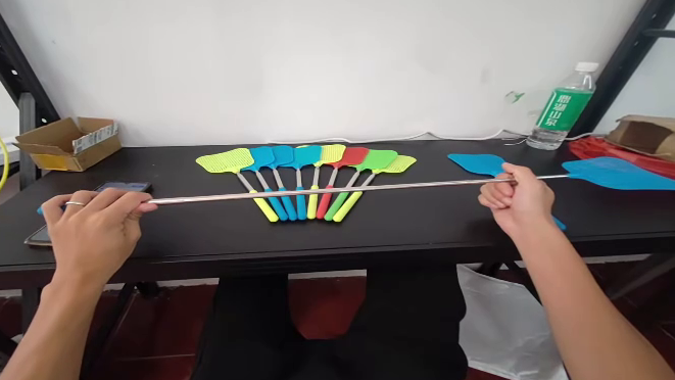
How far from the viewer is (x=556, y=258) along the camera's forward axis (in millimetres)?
379

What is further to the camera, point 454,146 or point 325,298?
point 325,298

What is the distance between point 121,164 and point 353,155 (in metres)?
0.463

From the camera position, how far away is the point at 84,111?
0.610 meters

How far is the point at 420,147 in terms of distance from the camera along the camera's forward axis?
2.396 ft

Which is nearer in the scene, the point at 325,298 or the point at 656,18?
the point at 656,18

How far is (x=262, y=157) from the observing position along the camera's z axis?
62.8 centimetres

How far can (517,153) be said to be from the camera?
28.82 inches

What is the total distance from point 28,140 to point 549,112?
0.994 m

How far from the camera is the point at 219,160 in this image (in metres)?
0.612

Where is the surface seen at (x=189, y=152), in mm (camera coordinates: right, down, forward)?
(-313, -106, 656)

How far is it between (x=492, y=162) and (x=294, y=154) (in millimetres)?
392

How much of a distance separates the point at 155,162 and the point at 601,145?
860 millimetres

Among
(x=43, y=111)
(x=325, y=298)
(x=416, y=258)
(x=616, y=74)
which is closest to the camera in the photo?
(x=416, y=258)

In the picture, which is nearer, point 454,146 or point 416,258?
point 416,258

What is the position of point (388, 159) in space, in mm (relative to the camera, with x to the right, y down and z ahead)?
(96, -82, 635)

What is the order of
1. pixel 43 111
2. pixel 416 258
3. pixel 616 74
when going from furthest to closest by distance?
pixel 616 74 > pixel 43 111 > pixel 416 258

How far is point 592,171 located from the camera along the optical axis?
0.451m

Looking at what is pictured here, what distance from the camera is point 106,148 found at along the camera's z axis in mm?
624

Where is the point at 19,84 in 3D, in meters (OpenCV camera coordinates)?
(-0.585, -0.257, 0.538)

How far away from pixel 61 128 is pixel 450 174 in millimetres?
764

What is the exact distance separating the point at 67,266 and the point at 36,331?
71 mm

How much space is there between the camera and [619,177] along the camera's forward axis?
0.436m
